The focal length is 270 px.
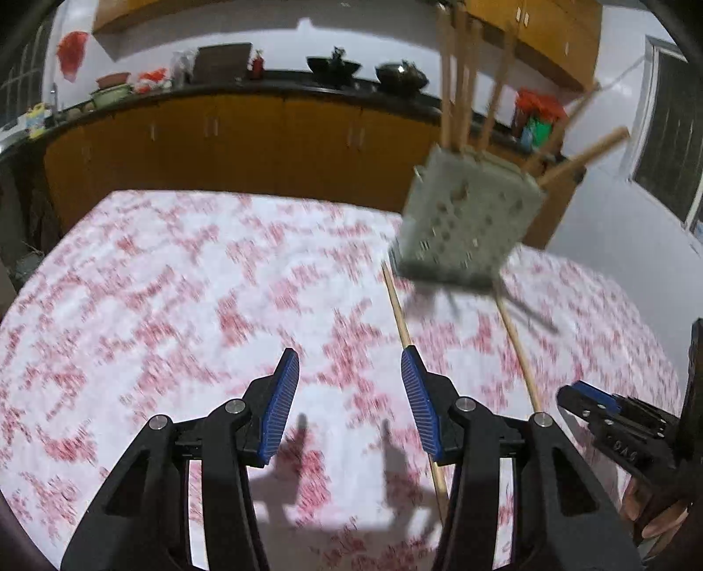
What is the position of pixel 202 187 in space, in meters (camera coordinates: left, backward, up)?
(0.864, -1.341, 0.572)

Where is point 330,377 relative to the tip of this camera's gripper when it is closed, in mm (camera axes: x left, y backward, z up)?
(14, -58, -32)

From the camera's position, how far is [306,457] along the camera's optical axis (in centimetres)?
14.2

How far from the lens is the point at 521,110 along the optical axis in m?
1.388

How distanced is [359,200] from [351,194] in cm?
5.3

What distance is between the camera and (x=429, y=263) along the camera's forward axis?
28.0 centimetres

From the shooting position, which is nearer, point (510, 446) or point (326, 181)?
point (510, 446)

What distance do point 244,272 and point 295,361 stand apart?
0.535ft

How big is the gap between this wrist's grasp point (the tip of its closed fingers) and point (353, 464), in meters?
0.079

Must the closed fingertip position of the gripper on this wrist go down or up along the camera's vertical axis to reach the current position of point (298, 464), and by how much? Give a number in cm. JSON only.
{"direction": "down", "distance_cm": 7.5}

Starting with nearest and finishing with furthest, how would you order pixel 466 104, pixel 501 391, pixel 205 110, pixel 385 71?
pixel 466 104 → pixel 501 391 → pixel 205 110 → pixel 385 71

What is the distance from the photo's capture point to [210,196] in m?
0.349

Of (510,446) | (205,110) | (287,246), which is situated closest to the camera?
(510,446)

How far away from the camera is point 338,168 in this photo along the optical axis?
52.49 inches

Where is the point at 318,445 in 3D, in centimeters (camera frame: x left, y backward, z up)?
(2.1, -14.9, -10.1)

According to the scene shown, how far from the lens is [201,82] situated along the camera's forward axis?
1.253m

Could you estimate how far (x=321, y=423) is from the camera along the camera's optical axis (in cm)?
16.1

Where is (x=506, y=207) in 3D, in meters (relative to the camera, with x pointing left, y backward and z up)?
(-0.153, -0.227, 0.076)

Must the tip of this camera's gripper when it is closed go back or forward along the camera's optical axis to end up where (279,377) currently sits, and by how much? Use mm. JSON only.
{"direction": "back", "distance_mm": 36}

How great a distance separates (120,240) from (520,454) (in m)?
0.400

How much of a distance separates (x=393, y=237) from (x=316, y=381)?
0.226 metres

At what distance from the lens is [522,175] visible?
23.9 centimetres

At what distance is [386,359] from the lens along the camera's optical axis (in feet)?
0.687

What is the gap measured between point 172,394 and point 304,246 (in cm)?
20.7

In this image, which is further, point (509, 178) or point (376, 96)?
point (376, 96)

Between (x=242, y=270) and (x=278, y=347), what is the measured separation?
0.317 ft

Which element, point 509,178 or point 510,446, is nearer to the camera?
point 510,446
